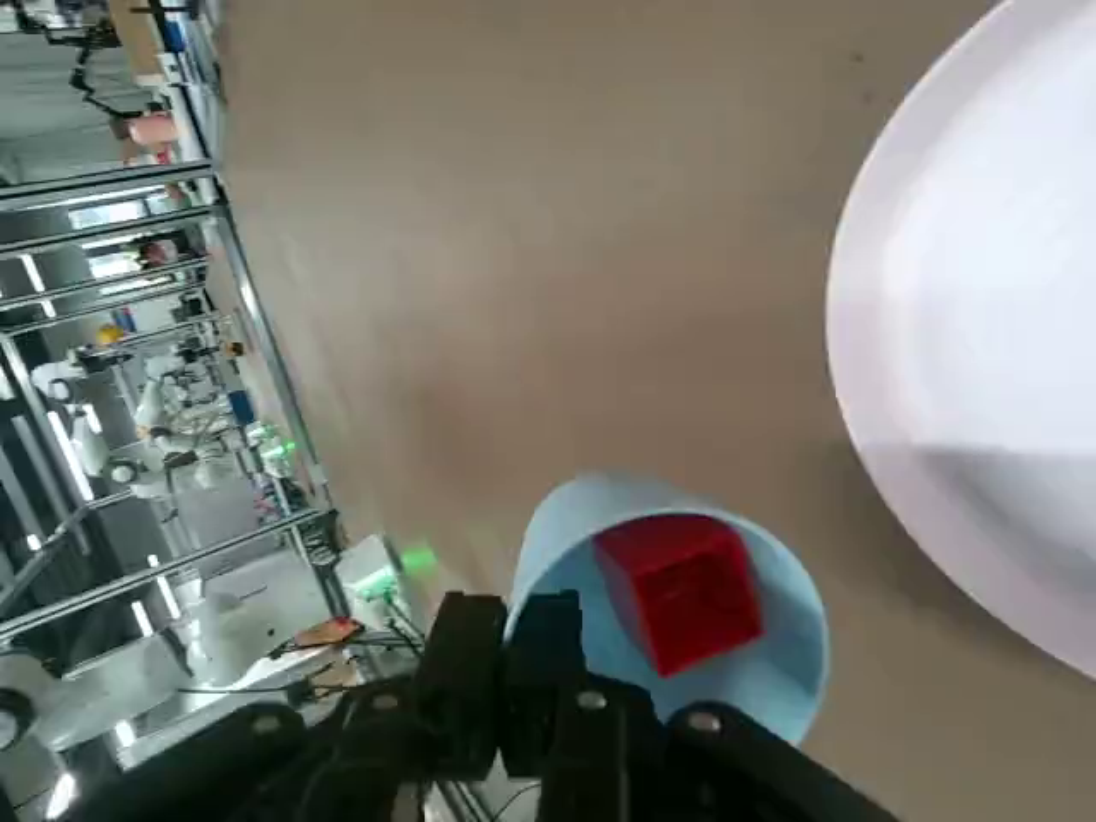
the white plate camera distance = 19cm.
